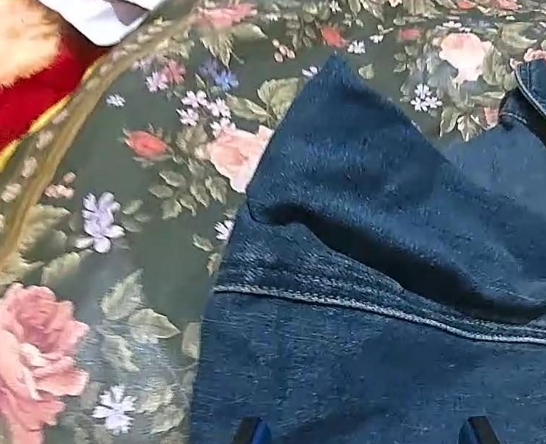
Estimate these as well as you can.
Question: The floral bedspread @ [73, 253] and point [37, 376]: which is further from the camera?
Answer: floral bedspread @ [73, 253]

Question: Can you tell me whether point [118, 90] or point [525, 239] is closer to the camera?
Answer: point [525, 239]

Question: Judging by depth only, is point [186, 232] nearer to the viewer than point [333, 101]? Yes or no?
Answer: No.

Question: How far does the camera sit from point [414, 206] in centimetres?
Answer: 14.6

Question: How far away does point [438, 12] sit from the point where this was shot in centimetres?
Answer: 37.2

